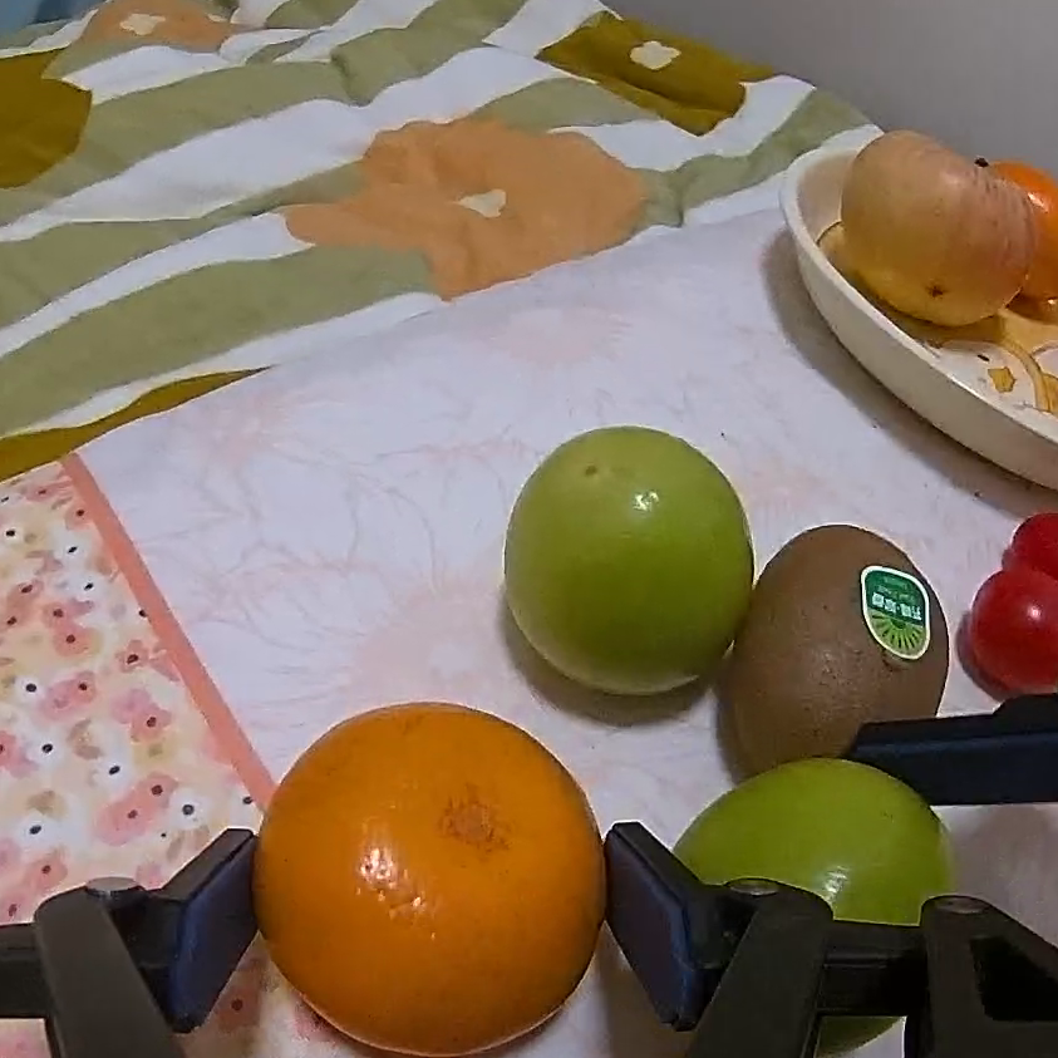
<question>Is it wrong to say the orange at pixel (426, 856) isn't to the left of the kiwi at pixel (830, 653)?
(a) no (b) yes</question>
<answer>b</answer>
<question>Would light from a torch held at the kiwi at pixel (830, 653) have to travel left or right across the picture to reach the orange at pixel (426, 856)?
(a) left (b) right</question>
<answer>a</answer>
